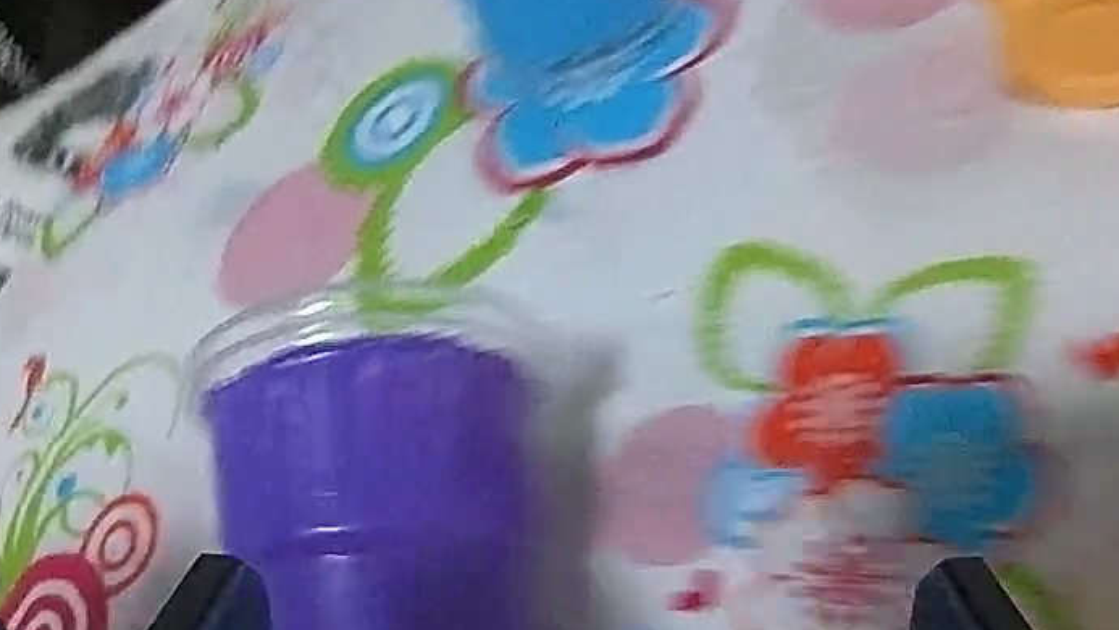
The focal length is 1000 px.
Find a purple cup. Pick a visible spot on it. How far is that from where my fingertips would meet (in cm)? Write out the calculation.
Where the fingertips would meet: at (597, 581), depth ~ 12.9 cm
Purple cup: at (388, 529), depth ~ 16.5 cm
Forward = object depth - fingertip depth = 16.5 - 12.9 = 3.6 cm
Right of the fingertips ~ -3.6 cm
Down from the fingertips ~ 0.2 cm
Straight-line distance = sqrt(forward**2 + right**2 + down**2) = sqrt(3.6**2 + (-3.6)**2 + 0.2**2) = 5.1 cm
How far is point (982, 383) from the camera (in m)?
0.198
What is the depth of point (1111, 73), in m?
0.213
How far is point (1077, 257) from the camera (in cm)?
20.5
